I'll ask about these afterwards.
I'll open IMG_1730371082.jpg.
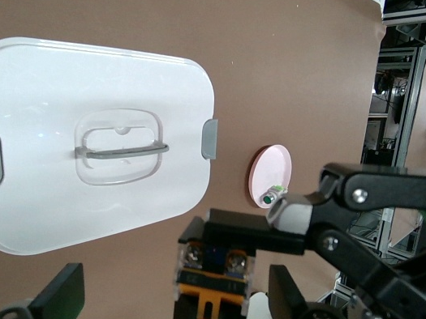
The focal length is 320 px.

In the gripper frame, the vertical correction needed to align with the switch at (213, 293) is 0.3 cm down.
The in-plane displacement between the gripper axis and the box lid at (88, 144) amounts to 11.7 cm to the left and 6.6 cm up.
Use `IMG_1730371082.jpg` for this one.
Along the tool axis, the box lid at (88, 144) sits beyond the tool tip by 21.5 cm.
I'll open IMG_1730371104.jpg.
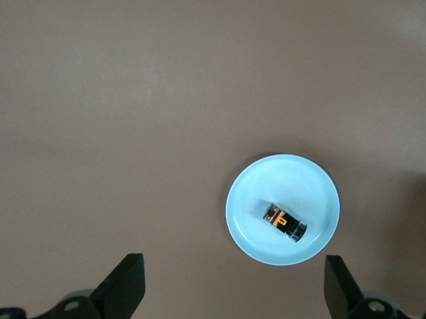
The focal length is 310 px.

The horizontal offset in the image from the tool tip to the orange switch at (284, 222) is 5.9 cm to the right.
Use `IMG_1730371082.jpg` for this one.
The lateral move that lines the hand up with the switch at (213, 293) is 1.9 cm to the right.
